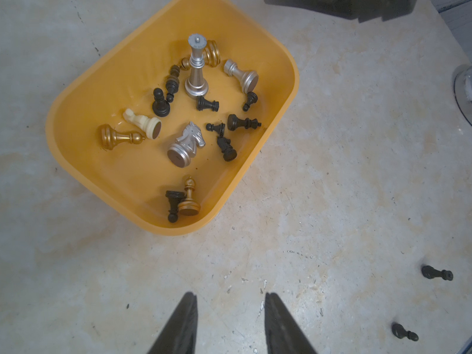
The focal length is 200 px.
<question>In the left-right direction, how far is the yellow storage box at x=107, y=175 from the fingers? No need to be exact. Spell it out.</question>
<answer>Left: five inches</answer>
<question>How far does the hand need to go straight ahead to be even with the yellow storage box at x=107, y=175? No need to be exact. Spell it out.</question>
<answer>Five inches</answer>
